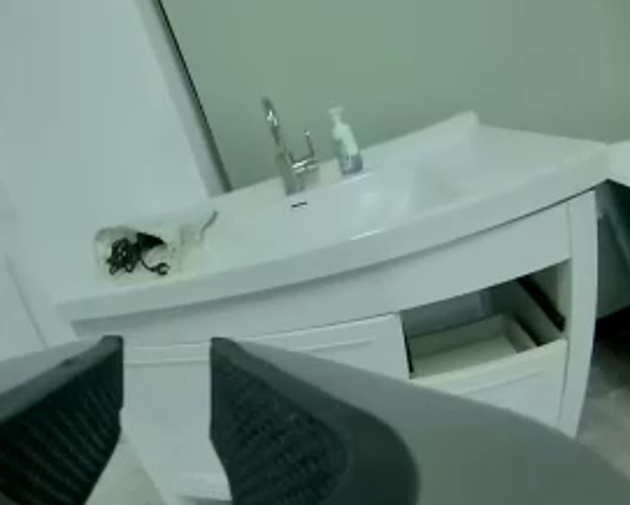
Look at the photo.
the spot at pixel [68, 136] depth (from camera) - 0.94 meters
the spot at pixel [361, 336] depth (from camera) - 0.62 meters
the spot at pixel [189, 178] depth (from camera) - 1.00 meters
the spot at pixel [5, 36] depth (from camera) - 0.78 meters
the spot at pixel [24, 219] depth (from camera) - 1.08 meters
